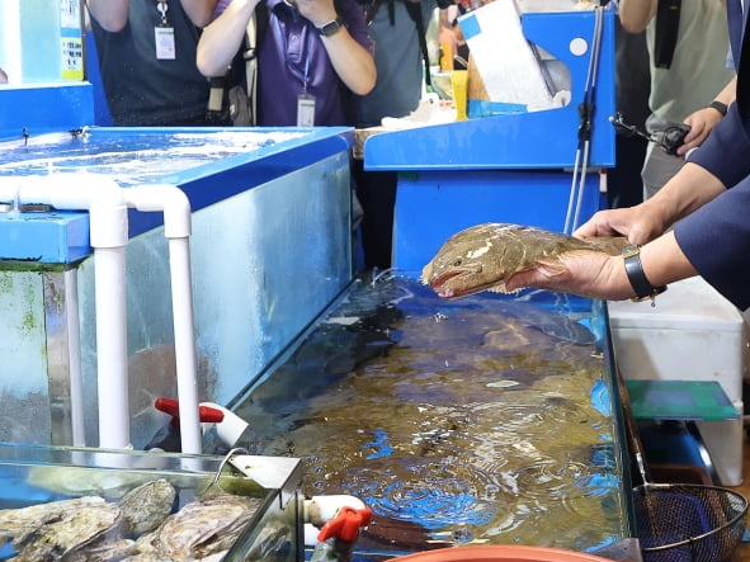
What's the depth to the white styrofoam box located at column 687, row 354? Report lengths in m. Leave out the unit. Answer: 2.06
